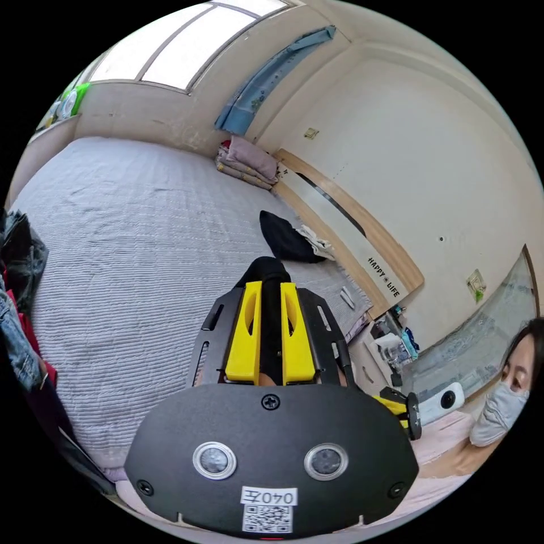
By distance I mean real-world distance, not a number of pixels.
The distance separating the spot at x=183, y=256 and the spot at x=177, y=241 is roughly 10cm.
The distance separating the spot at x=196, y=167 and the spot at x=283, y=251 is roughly 122cm.
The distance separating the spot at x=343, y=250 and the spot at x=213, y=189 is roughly 128cm.
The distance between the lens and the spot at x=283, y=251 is 96cm.
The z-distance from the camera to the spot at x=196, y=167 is 120cm.
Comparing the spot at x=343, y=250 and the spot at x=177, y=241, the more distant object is the spot at x=343, y=250.
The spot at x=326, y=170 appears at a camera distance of 154cm.
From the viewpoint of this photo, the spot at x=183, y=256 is 56cm away.
